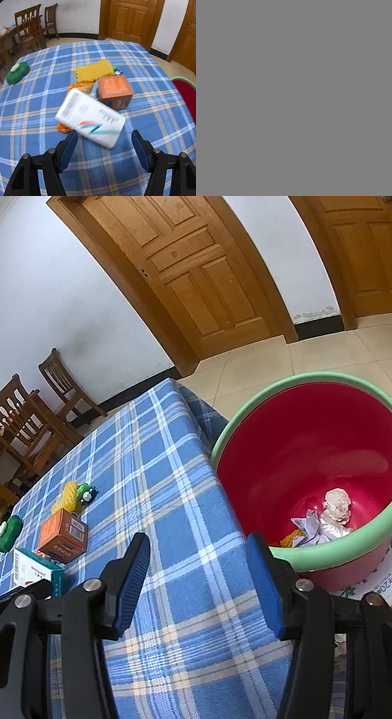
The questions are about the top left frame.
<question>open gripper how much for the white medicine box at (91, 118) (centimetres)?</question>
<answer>Maybe 5.5 cm.</answer>
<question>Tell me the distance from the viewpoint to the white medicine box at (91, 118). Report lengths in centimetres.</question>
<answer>The camera is 13.0 cm from the white medicine box at (91, 118).</answer>
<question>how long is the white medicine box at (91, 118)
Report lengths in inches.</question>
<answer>3.6 in.</answer>
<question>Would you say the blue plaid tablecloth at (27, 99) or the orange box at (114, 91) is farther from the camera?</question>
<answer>The blue plaid tablecloth is the farther one.</answer>
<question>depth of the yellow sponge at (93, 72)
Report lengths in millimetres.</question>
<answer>Close to 201 mm.</answer>
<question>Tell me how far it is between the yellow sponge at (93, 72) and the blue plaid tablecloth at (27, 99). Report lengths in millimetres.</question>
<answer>My estimate is 170 mm.</answer>
